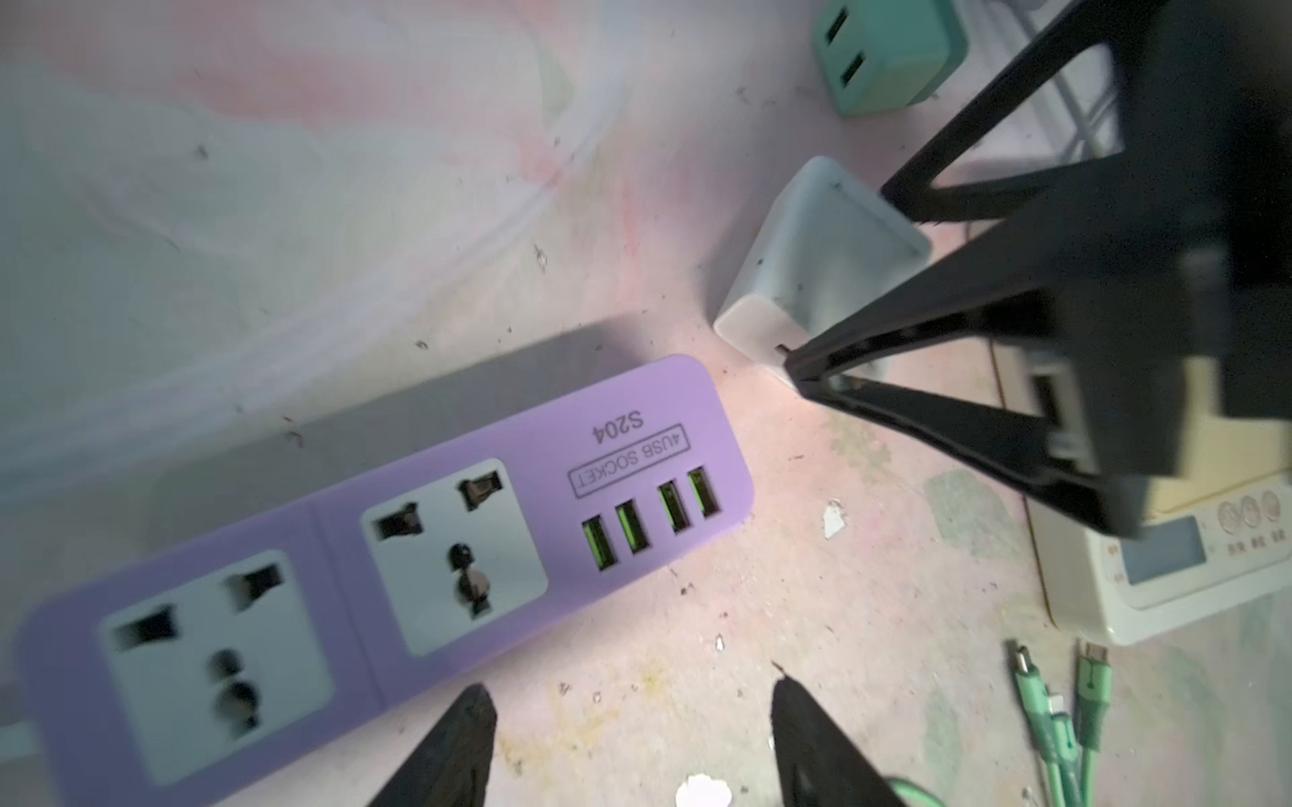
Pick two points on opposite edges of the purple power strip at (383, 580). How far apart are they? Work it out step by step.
True size ≈ 4.6 cm
Endpoints: (342, 483), (428, 687)
Size in the image = √((428 - 342)² + (687 - 483)²) = 221 px
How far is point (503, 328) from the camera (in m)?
0.142
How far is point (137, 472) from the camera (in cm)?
11.5
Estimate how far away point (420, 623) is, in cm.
10.1
